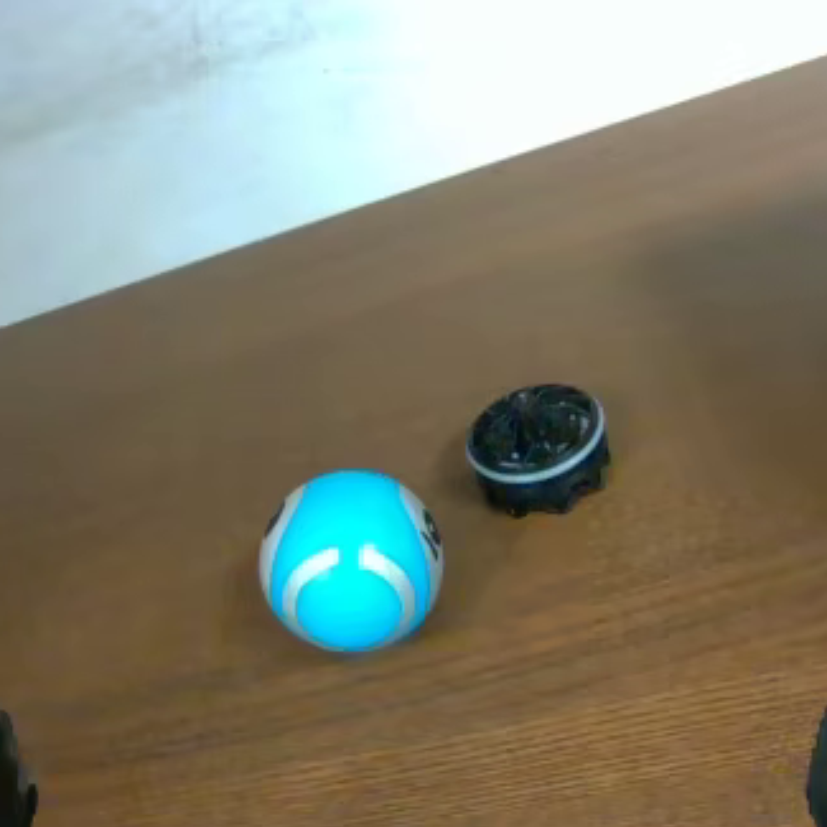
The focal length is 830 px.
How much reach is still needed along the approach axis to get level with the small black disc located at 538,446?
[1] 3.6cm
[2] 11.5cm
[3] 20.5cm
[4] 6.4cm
[3]
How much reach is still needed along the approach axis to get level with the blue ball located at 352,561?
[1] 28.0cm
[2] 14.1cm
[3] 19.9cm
[2]
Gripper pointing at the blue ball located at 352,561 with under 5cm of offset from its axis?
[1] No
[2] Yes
[1]
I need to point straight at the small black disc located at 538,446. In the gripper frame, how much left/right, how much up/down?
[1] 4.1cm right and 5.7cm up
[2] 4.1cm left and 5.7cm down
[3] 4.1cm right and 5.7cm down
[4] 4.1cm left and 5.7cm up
[3]
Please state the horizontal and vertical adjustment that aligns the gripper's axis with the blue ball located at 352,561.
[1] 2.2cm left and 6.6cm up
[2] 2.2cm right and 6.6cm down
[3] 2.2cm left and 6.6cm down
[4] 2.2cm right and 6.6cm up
[3]
